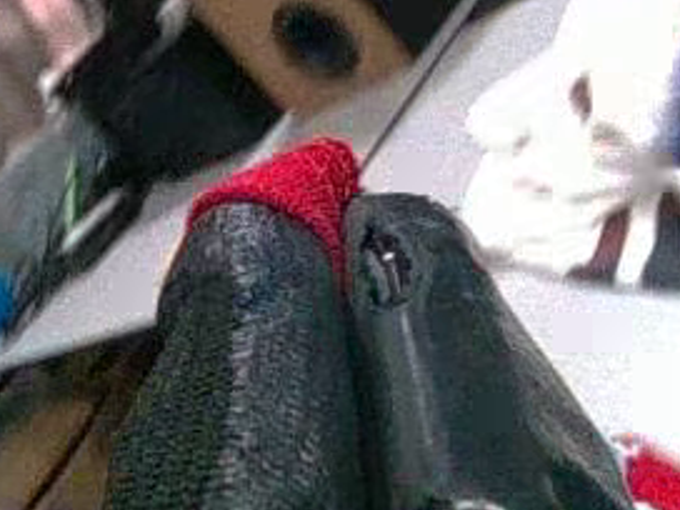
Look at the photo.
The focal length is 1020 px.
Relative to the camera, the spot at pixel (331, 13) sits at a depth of 105.3 cm.
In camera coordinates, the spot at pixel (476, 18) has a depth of 108.5 cm.
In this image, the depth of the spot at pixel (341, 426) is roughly 6.5 cm.
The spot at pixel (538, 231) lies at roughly 60.6 cm from the camera.
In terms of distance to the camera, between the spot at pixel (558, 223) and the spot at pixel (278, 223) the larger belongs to the spot at pixel (558, 223).
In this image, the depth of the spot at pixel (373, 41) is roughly 104.7 cm.
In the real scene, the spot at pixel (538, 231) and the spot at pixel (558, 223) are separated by 1.5 cm, point to point.
